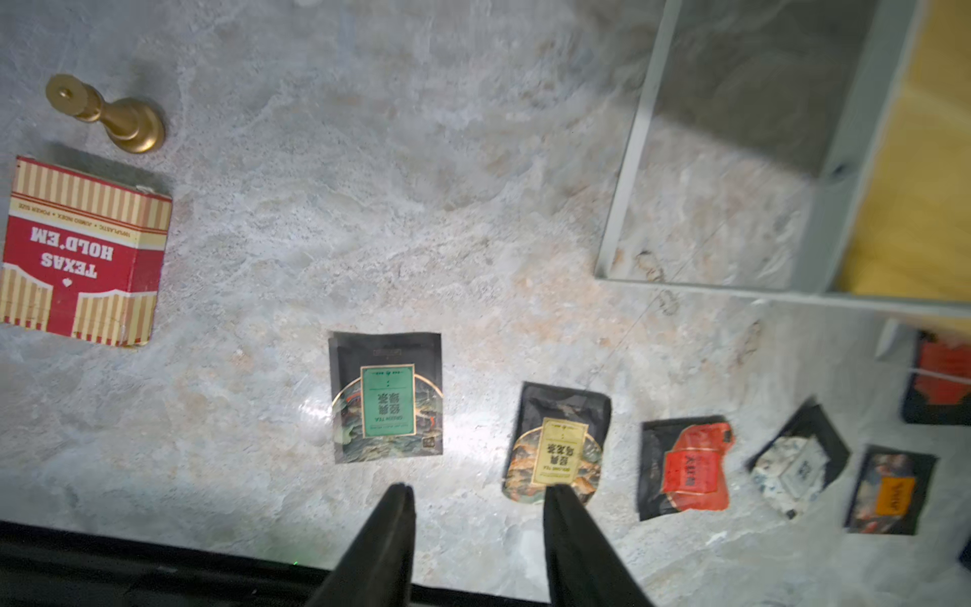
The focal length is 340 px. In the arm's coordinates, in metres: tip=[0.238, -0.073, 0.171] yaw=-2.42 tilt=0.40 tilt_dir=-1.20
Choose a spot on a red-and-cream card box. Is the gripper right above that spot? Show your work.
Red-and-cream card box: at (84, 252)
Going straight down, the gripper lands at: (448, 359)
Gap right in the picture ≈ -0.212 m
Gap up in the picture ≈ 0.074 m
Picture right, in the arm's axes = (cos(yaw), sin(yaw)) = (cos(-2.42), sin(-2.42)) = (-0.751, -0.661)
Picture up, in the arm's axes = (-sin(yaw), cos(yaw)) = (0.661, -0.751)
Move = gap right × picture right + gap up × picture up = -0.212 × (-0.751, -0.661) + 0.074 × (0.661, -0.751) = (0.208, 0.085) m
New position = tip + move = (0.238, -0.073) + (0.208, 0.085) = (0.446, 0.012) m
Length of the move = √(0.208² + 0.085²) = 0.225 m
Lined up (within 0.02 m)? 0.225 ≥ 0.02, so no
